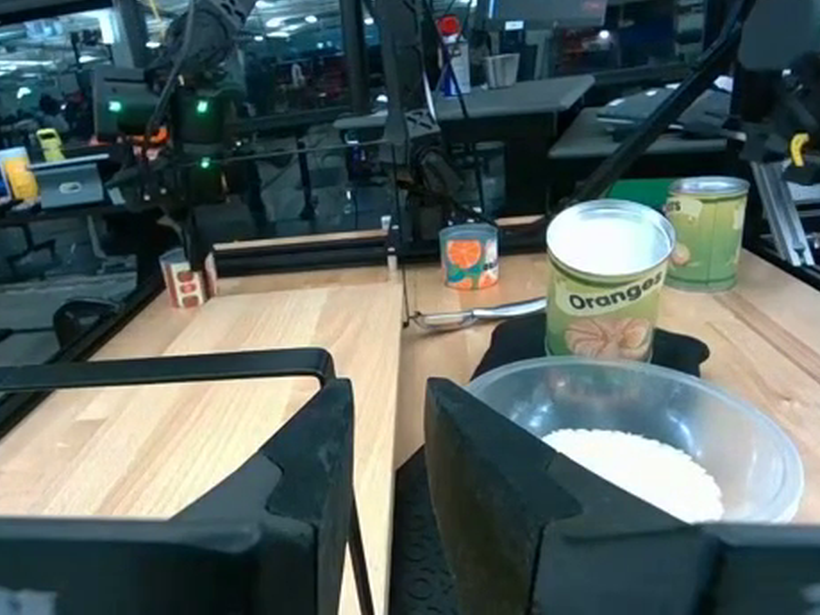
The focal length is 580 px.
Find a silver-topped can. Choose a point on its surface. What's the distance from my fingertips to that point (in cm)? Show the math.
Where the fingertips would meet: pixel (385, 400), depth ≈ 11.0 cm
Silver-topped can: pixel (610, 238), depth ≈ 33.3 cm
Forward = object depth − fingertip depth = 33.3 − 11.0 = 22.3 cm
Right of the fingertips ≈ 15.0 cm
Down from the fingertips ≈ -5.4 cm
Straight-line distance = √(forward² + right² + down²) = √(22.3² + 15.0² + (-5.4)²) = 27.4 cm
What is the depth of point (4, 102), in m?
3.84
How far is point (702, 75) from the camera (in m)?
0.65
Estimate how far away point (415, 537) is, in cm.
30.1
